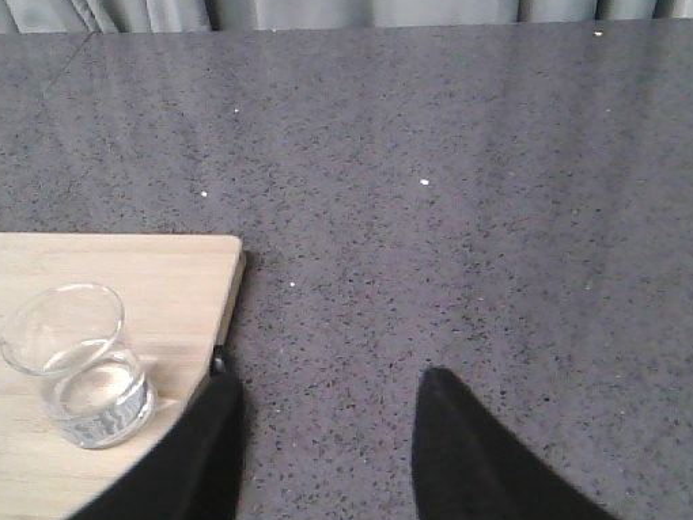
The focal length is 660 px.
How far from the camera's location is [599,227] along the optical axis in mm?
411

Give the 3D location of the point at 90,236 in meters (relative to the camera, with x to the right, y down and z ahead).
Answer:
(-0.156, -0.014, 0.405)

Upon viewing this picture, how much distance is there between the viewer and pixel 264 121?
525 millimetres

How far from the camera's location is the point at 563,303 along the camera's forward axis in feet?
1.210

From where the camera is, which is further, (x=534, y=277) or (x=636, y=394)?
(x=534, y=277)

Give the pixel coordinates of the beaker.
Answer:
[80, 367]

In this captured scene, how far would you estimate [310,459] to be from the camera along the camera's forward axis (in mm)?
309

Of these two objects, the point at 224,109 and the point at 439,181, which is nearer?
the point at 439,181

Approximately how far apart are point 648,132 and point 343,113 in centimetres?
22.5

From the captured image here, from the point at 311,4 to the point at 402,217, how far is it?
30.3 centimetres

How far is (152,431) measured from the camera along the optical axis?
11.98 inches

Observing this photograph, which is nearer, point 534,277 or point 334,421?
point 334,421

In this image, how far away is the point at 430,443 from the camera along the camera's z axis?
107 millimetres

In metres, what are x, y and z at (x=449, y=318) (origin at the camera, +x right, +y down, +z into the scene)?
(0.056, 0.032, 0.365)

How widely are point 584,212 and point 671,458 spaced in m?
0.170

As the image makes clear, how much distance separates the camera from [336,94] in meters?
0.548

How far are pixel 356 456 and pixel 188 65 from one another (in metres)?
0.423

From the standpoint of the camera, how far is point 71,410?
0.278 m
